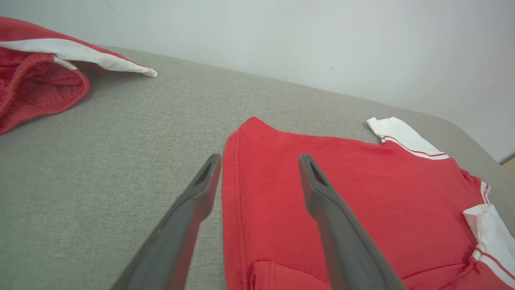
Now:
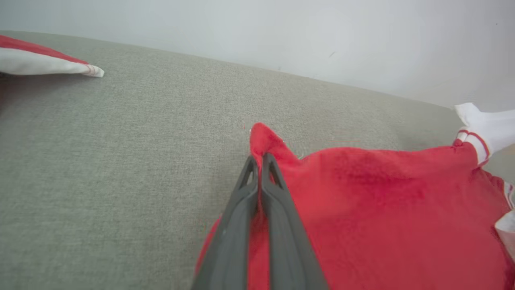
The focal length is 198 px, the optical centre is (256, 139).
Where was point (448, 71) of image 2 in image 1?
[441, 86]
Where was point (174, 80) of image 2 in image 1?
[204, 81]
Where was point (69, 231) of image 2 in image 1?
[144, 161]
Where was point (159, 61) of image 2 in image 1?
[193, 68]
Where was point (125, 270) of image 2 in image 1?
[177, 183]
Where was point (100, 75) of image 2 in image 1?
[155, 75]
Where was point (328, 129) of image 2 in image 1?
[317, 121]
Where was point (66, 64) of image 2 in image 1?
[135, 66]
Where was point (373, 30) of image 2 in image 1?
[366, 49]
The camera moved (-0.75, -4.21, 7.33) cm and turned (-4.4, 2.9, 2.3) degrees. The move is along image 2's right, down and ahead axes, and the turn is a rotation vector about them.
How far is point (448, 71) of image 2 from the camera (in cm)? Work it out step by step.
Match in image 1: (441, 86)
Lens distortion: too large to triangulate
Depth by eye ≈ 56.0 cm
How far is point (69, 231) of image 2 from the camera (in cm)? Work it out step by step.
Match in image 1: (144, 161)
Lens distortion: too large to triangulate
Depth by eye ≈ 10.8 cm
